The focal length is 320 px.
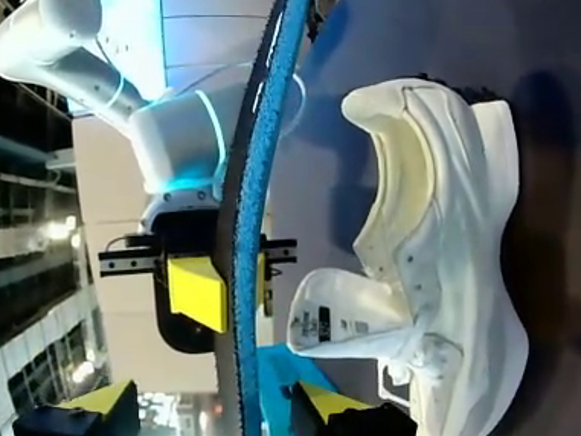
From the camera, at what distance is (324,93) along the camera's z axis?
557 millimetres

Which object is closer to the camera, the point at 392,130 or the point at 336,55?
the point at 392,130

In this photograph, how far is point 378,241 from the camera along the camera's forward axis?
230mm

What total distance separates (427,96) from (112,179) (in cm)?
224.8

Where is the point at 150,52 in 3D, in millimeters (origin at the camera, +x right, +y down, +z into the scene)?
(-756, -1013, 1604)

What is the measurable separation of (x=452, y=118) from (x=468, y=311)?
120 mm

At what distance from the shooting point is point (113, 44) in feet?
4.96

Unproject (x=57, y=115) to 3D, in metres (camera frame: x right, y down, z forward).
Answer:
(-4.563, -2.332, 5.113)

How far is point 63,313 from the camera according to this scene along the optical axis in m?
5.07

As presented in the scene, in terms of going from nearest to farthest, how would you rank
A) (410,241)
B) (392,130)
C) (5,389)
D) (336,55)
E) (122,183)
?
1. (410,241)
2. (392,130)
3. (336,55)
4. (122,183)
5. (5,389)

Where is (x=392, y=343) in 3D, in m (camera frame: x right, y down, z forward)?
(0.064, 0.071, 0.177)

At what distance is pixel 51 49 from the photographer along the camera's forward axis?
1.029ft

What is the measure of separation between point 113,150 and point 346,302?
86.97 inches

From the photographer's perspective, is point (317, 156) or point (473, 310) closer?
point (473, 310)

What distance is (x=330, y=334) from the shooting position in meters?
0.19

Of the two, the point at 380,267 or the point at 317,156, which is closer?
the point at 380,267

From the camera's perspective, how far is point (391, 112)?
19.2 cm

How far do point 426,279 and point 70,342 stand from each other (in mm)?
7339

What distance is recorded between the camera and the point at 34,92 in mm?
4417

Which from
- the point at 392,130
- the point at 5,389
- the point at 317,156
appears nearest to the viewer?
the point at 392,130

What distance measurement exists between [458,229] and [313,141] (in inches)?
19.26

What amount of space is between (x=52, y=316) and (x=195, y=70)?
5610mm

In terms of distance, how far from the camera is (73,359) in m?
5.29
